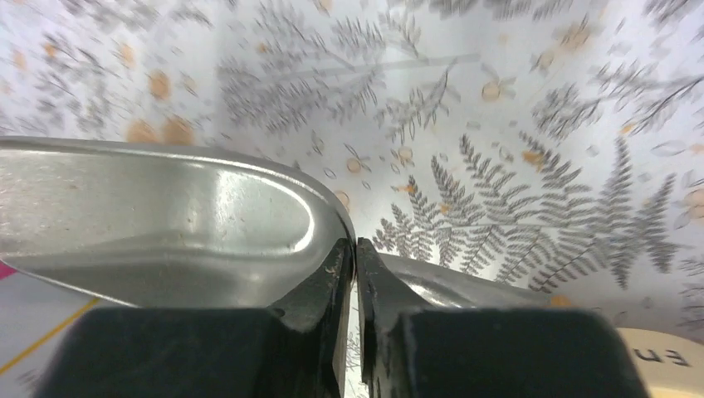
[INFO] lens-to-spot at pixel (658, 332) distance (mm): 171
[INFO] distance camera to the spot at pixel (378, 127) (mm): 211
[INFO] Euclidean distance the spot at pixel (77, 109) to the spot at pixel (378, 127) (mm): 277
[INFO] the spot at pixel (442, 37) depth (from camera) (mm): 186
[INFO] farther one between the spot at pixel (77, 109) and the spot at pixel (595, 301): spot at pixel (77, 109)
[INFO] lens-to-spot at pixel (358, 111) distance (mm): 214
